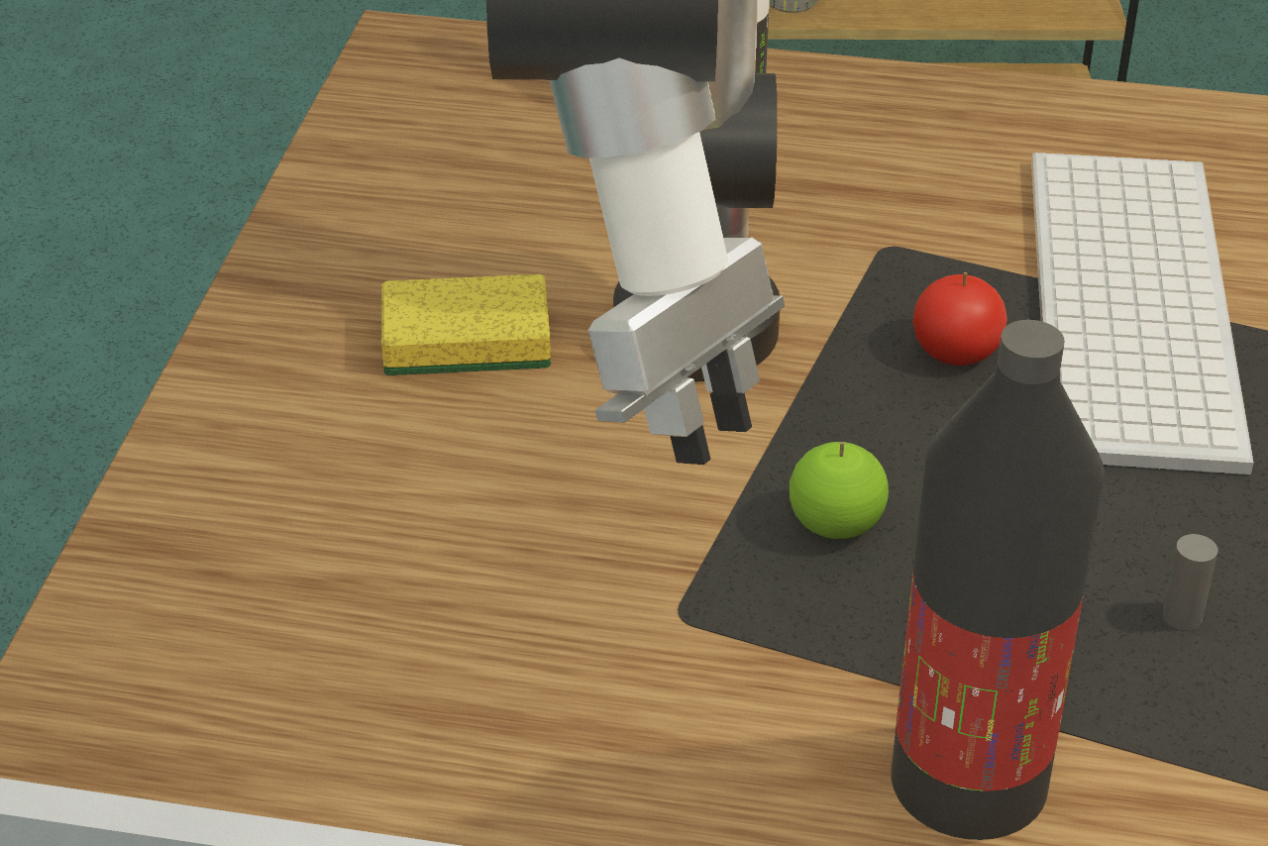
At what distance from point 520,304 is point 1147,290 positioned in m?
0.444

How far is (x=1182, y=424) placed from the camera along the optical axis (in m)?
1.486

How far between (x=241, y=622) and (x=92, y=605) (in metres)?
0.094

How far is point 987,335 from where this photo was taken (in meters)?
1.528

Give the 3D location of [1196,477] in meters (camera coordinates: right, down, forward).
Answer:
(0.366, 0.036, 1.471)

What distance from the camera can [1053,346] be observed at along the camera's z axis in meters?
1.069

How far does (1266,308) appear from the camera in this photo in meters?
1.616

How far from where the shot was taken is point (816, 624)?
1.365 meters

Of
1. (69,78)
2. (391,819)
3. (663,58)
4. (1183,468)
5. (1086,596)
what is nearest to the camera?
(663,58)

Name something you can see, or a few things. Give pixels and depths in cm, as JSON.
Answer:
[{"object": "keyboard", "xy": [1140, 310], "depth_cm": 158.3}, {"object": "cylinder", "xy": [1190, 581], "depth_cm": 133.7}]

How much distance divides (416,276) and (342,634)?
368mm

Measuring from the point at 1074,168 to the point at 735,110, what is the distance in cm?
39.0

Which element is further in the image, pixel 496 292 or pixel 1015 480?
pixel 496 292

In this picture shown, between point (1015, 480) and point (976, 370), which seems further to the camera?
point (976, 370)

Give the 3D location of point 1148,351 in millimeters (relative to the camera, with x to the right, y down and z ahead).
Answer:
(352, -49, 1547)

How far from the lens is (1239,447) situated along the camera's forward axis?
1473mm

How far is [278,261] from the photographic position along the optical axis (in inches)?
65.28

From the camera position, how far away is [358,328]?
5.232ft
